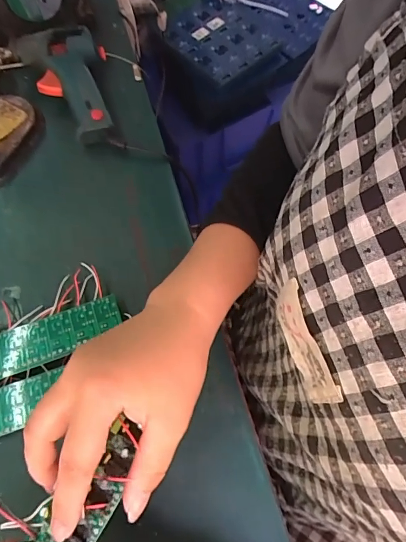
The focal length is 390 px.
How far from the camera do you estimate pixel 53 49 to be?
1.398 feet

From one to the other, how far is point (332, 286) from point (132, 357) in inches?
4.58

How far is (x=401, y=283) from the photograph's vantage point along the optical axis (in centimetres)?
15.8

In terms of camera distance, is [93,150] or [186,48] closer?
[93,150]

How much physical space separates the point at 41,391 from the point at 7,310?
87 mm

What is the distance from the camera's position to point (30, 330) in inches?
12.85

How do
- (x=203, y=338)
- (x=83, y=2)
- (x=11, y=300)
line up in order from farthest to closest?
(x=83, y=2), (x=11, y=300), (x=203, y=338)

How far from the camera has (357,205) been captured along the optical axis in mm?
168

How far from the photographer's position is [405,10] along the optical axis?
0.172 metres

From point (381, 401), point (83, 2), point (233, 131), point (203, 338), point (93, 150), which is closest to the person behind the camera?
point (381, 401)

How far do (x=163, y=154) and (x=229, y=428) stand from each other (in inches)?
10.73

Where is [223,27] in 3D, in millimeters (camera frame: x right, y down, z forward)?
(38, -471, 755)

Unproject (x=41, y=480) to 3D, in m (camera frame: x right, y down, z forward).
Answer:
(-0.096, 0.124, 0.233)

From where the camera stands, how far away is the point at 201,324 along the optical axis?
0.253 meters

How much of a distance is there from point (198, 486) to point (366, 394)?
19.2 cm

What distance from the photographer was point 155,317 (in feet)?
0.835

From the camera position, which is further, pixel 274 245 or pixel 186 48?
pixel 186 48

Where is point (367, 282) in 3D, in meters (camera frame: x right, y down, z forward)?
(0.068, 0.004, 0.167)

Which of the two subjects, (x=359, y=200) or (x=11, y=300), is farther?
(x=11, y=300)

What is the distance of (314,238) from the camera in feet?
0.608

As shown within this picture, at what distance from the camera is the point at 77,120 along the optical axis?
1.352ft

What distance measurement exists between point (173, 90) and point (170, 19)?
0.549 feet

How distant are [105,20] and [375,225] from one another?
0.485 m
